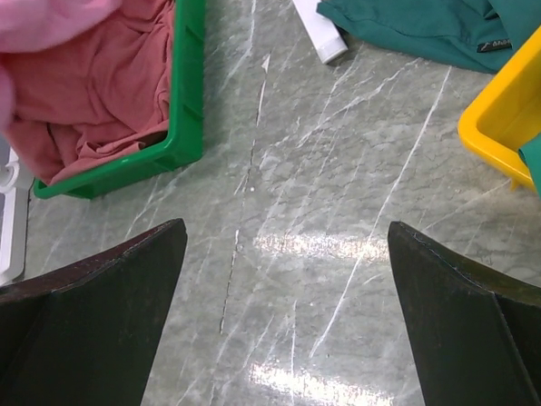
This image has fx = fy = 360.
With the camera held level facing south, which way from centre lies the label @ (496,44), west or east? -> west
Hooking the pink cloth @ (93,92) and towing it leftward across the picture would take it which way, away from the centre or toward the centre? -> away from the centre
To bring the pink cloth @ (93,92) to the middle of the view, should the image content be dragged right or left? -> right
